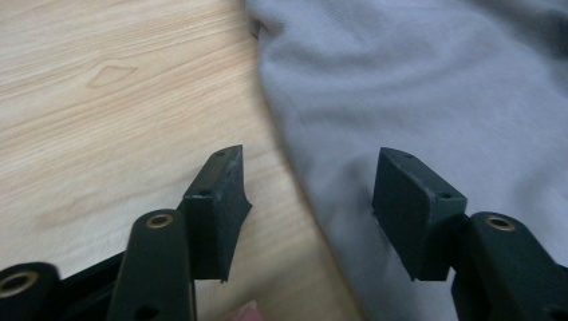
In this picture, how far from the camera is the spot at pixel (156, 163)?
0.115 m

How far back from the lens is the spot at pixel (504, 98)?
0.133 m

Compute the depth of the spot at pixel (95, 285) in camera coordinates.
0.060 m

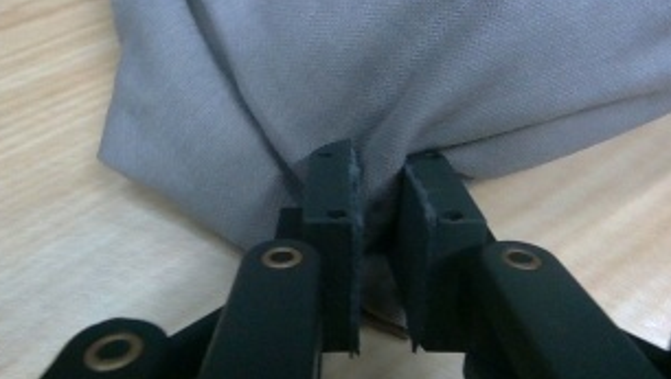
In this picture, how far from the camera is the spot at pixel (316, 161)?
0.086 m

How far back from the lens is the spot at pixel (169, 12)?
0.100 m

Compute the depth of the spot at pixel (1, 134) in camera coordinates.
0.121 m

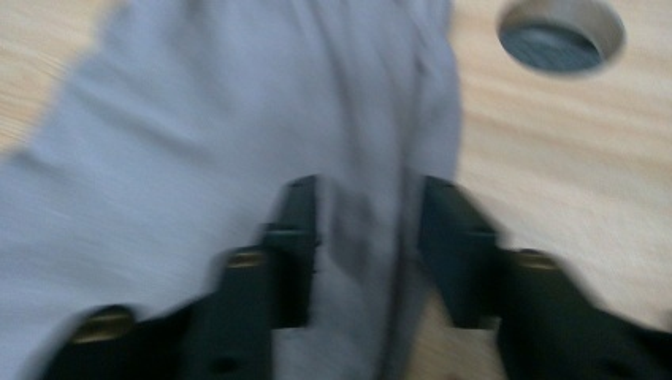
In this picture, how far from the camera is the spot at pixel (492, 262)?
0.072 m

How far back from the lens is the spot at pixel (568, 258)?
0.116 m

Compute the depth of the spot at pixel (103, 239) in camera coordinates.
0.131 m

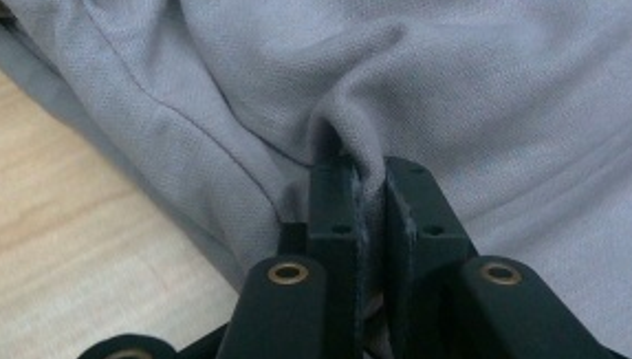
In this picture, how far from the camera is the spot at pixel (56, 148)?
0.129 m

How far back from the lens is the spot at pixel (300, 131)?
0.108 m

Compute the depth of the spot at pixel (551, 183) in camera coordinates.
0.102 m

